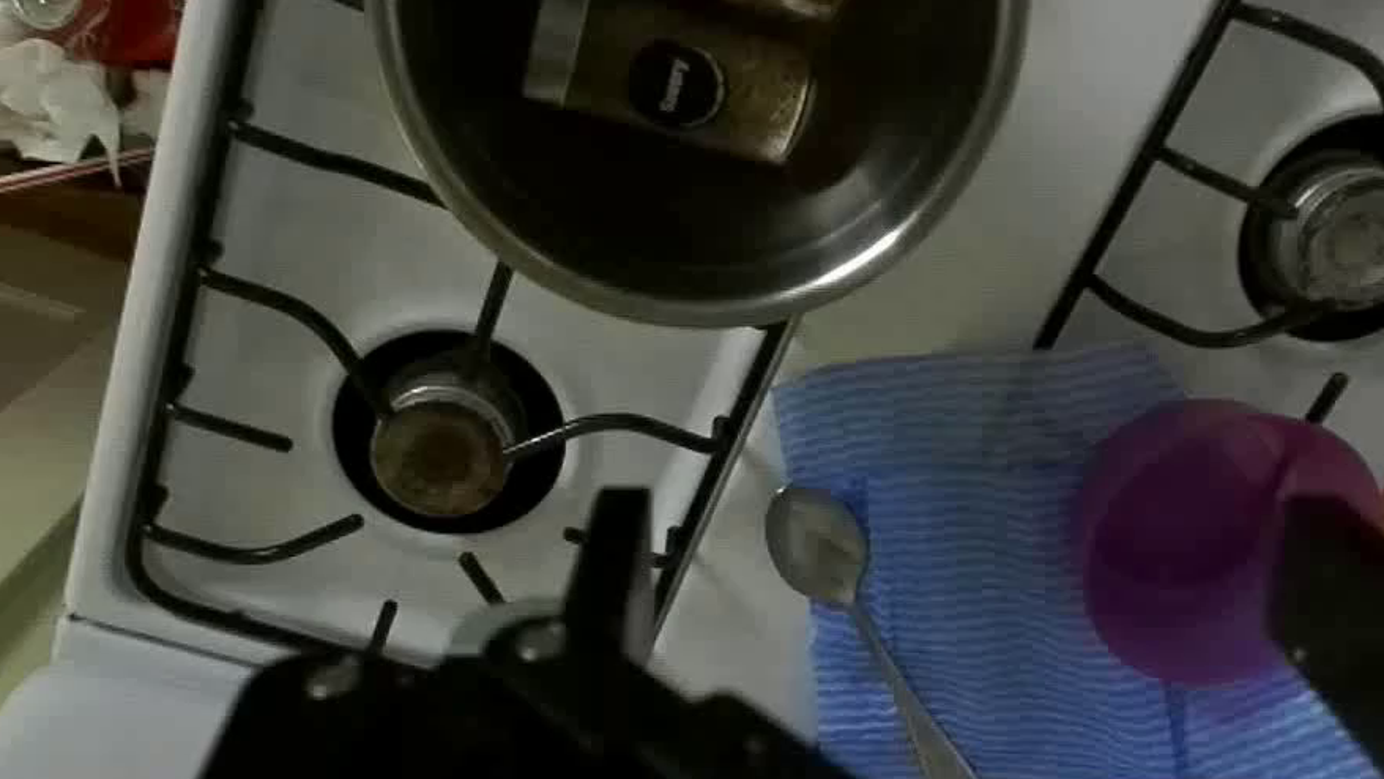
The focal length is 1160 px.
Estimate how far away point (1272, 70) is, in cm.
45.2
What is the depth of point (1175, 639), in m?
0.48
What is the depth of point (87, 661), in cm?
51.3
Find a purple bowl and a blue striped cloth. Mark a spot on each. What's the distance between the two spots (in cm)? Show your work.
Purple bowl: pixel (1203, 465), depth ≈ 46.9 cm
Blue striped cloth: pixel (951, 442), depth ≈ 48.9 cm
Offset across the image ≈ 9.9 cm
Depth offset = 48.9 - 46.9 = 2.0 cm
Distance = √(offset across the image² + depth offset²) = √(9.9² + 2.0²) = 10.1 cm
